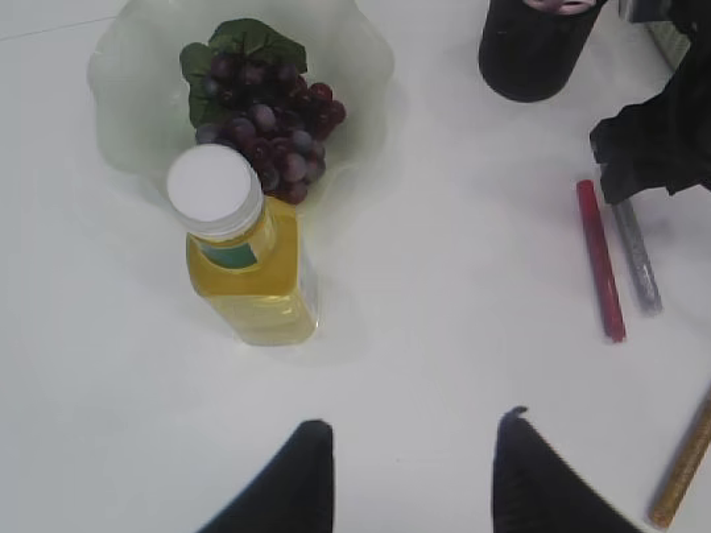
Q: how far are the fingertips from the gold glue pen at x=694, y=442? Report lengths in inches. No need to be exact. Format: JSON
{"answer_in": 15}

